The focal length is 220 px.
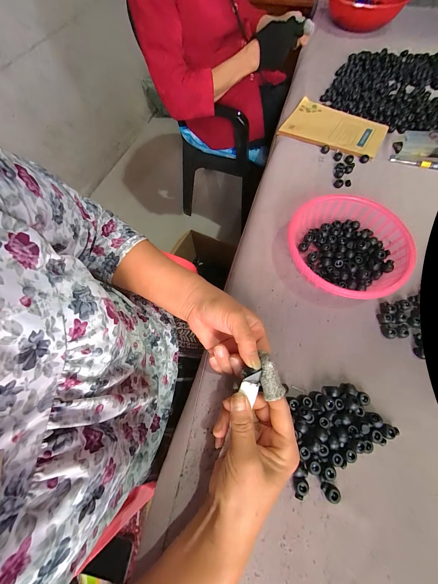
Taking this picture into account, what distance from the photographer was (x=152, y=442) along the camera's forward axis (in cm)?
32.2

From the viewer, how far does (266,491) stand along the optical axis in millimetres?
192

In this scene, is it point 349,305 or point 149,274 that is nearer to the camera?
point 149,274

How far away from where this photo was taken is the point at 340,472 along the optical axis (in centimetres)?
25.4

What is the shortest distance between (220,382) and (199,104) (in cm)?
66.1

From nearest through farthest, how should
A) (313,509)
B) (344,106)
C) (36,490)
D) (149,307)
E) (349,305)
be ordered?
(36,490) < (313,509) < (349,305) < (149,307) < (344,106)

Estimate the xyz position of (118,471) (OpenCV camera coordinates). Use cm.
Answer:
(-9.3, 16.6, 20.8)

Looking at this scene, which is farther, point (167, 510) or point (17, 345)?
point (167, 510)

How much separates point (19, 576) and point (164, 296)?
0.765ft

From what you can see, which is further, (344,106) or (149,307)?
(344,106)

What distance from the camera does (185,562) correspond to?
0.634 feet

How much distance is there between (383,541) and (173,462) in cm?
23.3

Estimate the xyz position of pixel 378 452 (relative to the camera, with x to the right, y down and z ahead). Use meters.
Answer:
(0.190, 0.191, 0.267)

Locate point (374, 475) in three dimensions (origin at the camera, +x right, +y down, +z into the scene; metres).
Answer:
(0.178, 0.211, 0.258)

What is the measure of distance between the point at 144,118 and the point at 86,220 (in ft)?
5.191

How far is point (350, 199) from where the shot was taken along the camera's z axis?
0.357 m

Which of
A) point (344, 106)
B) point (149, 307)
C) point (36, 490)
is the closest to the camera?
point (36, 490)

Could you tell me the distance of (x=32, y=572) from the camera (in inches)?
5.42

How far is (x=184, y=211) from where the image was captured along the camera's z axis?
1094 millimetres

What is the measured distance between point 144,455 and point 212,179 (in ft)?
3.907

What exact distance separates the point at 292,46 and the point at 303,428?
2.920ft

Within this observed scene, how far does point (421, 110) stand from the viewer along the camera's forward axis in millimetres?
537

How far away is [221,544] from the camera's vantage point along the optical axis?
0.183 metres
